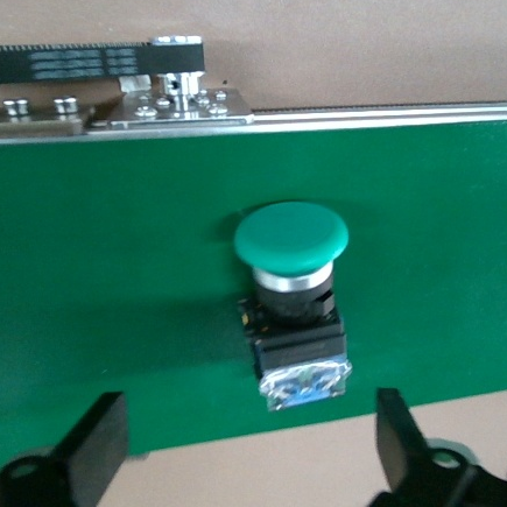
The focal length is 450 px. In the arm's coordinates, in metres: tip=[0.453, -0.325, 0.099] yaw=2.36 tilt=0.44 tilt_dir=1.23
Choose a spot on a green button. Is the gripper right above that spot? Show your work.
Green button: at (293, 286)
Going straight down, the gripper lands at: (242, 342)
Error right in the picture ≈ 0.019 m
Error up in the picture ≈ 0.038 m
Picture right, in the arm's axes = (cos(yaw), sin(yaw)) = (cos(2.36), sin(2.36)) = (-0.710, 0.704)
Picture up, in the arm's axes = (-sin(yaw), cos(yaw)) = (-0.704, -0.710)
Move = error right × picture right + error up × picture up = 0.019 × (-0.710, 0.704) + 0.038 × (-0.704, -0.710) = (-0.040, -0.014) m
Target = tip + move = (0.453, -0.325) + (-0.040, -0.014) = (0.413, -0.339) m
Length of the move = √((-0.040)² + (-0.014)²) = 0.042 m
Lined up (within 0.02 m)? 0.042 ≥ 0.02, so no
